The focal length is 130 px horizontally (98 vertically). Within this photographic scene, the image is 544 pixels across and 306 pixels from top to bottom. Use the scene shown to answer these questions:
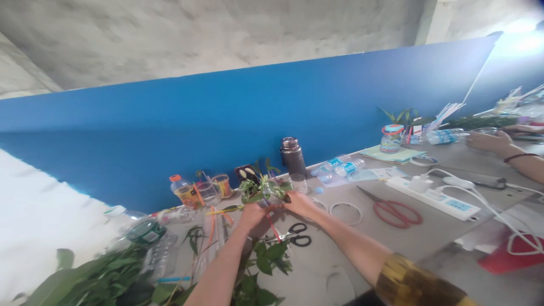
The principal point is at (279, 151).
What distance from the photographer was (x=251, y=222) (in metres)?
0.364

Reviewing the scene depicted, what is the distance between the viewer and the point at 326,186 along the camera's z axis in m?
0.554

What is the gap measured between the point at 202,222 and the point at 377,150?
94.0cm

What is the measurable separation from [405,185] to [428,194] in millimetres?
62

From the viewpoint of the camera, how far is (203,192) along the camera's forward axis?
564 millimetres

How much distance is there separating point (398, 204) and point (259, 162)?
511 mm

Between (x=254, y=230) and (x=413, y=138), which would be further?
(x=413, y=138)

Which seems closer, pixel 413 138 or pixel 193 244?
pixel 193 244

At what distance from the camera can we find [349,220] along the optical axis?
15.34 inches

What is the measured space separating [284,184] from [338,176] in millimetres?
251

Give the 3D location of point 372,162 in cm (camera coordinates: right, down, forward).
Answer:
(43.9, 6.9, 63.5)

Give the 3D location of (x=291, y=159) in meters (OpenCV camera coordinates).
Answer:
(0.049, 0.042, 0.563)

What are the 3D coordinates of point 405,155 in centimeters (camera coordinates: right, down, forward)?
(60.8, 2.4, 65.0)

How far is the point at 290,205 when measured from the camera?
0.420 meters

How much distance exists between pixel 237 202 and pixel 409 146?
3.184ft

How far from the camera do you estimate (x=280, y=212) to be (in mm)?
467

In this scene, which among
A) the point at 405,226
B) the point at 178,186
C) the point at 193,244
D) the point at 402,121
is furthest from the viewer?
the point at 402,121

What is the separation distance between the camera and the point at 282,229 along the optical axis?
15.74 inches

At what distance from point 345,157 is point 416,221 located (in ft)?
1.215

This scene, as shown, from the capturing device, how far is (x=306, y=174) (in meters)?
0.627

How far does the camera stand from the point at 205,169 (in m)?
0.533

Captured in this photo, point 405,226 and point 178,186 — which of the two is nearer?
point 405,226

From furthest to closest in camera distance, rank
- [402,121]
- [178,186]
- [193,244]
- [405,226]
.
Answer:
[402,121]
[178,186]
[193,244]
[405,226]
